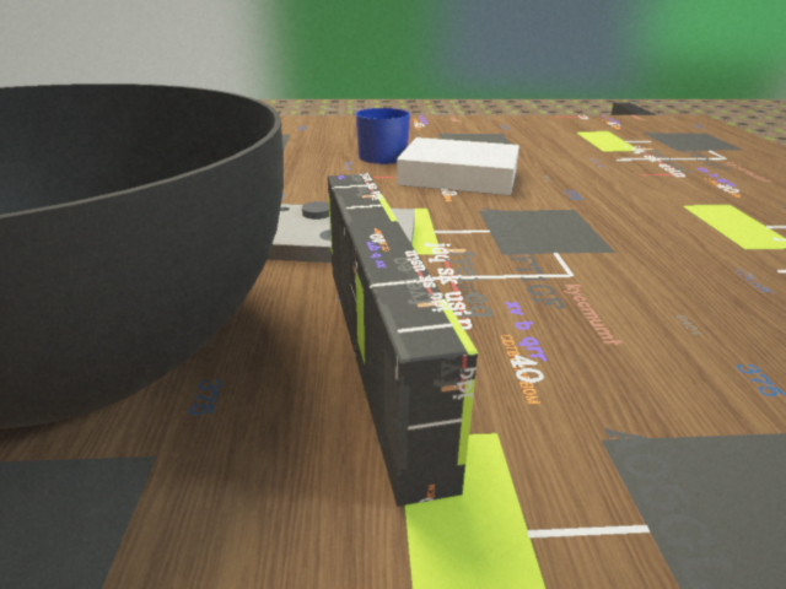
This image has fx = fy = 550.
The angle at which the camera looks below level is 30 degrees.
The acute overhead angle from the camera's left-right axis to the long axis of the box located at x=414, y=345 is 77 degrees.
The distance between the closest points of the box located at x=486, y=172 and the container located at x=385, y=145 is 12 mm.
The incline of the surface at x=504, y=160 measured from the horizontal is 0 degrees.
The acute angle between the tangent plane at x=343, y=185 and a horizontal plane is 0 degrees.
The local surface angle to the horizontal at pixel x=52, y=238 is 89 degrees.
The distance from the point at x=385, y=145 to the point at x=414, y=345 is 463 mm.
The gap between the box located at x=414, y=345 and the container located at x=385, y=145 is 264 mm.
